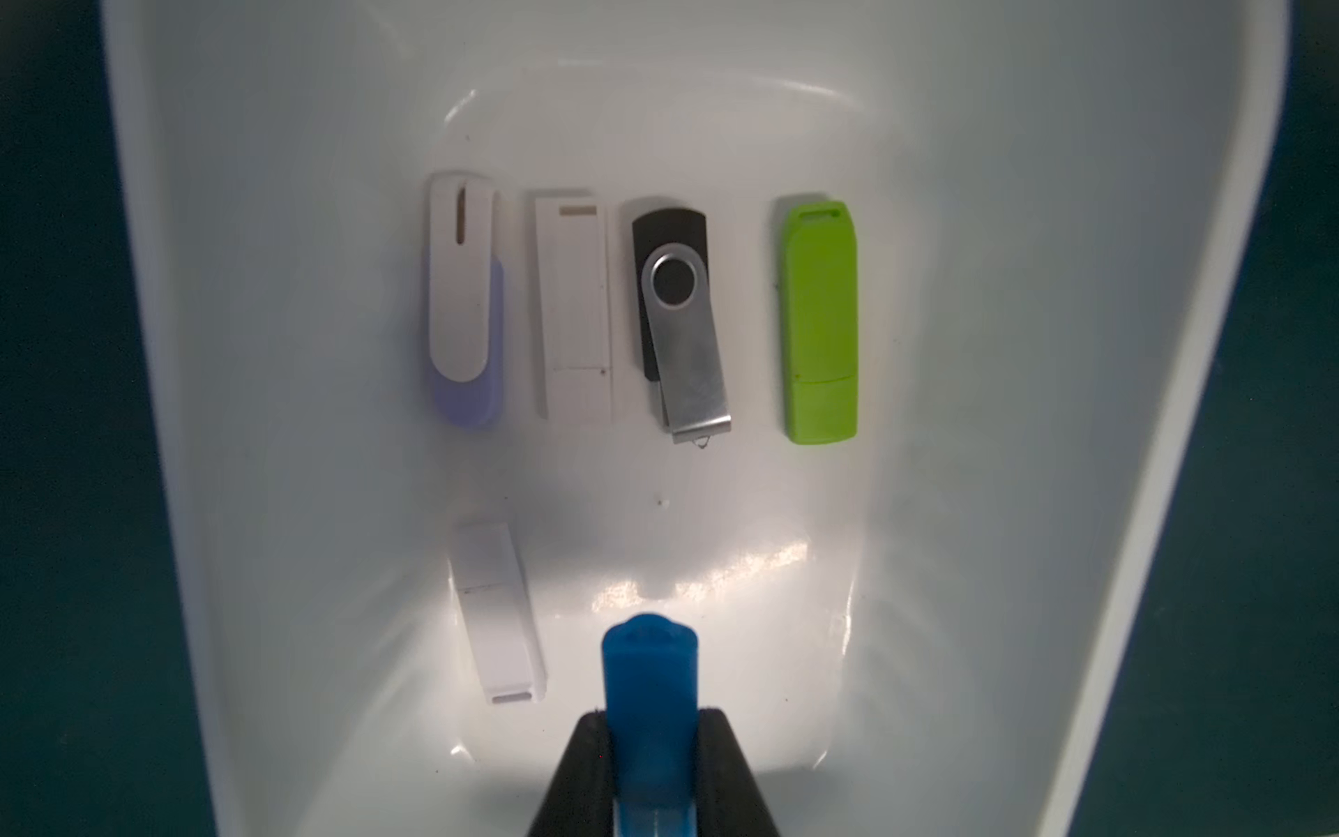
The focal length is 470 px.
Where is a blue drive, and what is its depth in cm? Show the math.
Location: (648, 649)
Edges: (607, 725), (696, 725)
Size in the image = 696 - 607 = 89 px
Actual size ~ 1.5 cm
Distance = focal length * actual size / size in the image = 470 * 1.5 / 89 = 7.9 cm
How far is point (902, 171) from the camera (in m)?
0.121
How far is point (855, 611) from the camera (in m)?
0.150
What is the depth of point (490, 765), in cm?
16.3
